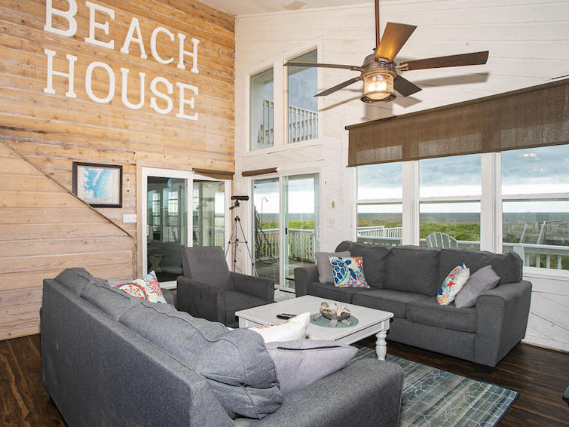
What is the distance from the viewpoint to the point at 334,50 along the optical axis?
17.4 ft

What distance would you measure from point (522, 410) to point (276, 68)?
546cm

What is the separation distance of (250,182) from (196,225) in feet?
4.06

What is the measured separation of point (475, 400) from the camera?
2598 mm

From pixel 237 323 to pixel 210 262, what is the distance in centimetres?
93

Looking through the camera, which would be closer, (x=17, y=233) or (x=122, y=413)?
(x=122, y=413)

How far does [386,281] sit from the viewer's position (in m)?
4.22

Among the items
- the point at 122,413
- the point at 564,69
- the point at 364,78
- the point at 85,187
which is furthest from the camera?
the point at 85,187

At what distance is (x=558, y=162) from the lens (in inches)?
150

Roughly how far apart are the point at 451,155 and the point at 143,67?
4.39 m

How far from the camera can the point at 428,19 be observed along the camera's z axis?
4.46 metres

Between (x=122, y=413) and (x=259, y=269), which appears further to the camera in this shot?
(x=259, y=269)

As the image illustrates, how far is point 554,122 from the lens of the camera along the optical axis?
143 inches

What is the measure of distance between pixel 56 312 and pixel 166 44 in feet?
15.7

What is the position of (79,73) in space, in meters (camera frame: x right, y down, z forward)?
(-2.74, -1.87, 4.63)

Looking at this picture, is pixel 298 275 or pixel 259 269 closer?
pixel 298 275

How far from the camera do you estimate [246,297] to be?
378 centimetres

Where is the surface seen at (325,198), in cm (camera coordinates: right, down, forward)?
(59, -21, 537)

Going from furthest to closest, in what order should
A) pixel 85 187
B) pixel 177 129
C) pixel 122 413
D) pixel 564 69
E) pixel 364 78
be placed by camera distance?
1. pixel 177 129
2. pixel 85 187
3. pixel 564 69
4. pixel 364 78
5. pixel 122 413

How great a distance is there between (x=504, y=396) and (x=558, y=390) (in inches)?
18.7

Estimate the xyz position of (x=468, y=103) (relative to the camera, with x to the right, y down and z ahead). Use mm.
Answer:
(1984, -1193, 4147)

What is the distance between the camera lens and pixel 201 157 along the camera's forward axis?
613 centimetres

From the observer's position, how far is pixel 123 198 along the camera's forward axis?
5.04m
